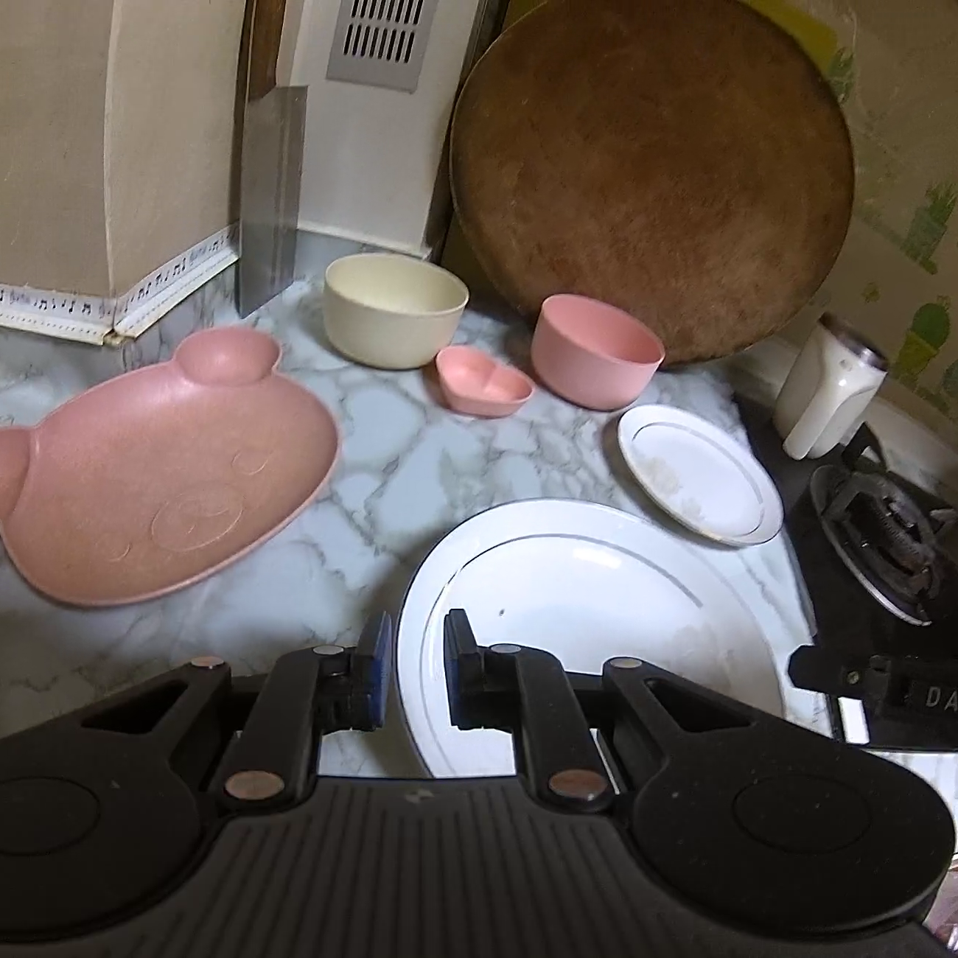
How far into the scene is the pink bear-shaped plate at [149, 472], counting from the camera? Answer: The depth is 11.5 inches.
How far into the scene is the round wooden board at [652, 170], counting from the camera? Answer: The depth is 14.7 inches.
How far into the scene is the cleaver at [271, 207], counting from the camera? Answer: The depth is 16.0 inches.
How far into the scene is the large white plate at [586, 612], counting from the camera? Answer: The depth is 11.0 inches.
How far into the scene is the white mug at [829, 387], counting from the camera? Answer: The depth is 15.4 inches.
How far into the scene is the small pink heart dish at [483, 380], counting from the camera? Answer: The depth is 16.8 inches.
